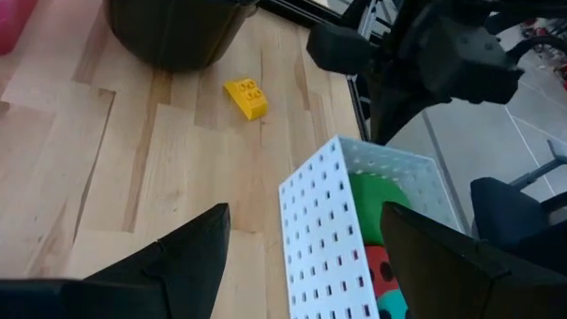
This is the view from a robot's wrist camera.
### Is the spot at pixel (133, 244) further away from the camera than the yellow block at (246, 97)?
No.

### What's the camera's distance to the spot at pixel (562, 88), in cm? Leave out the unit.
517.2

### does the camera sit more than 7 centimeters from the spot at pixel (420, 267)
Yes.

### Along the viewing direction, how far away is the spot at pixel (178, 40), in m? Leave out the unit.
0.329

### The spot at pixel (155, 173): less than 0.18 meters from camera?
No.

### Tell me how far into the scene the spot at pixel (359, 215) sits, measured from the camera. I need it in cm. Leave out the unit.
30.6

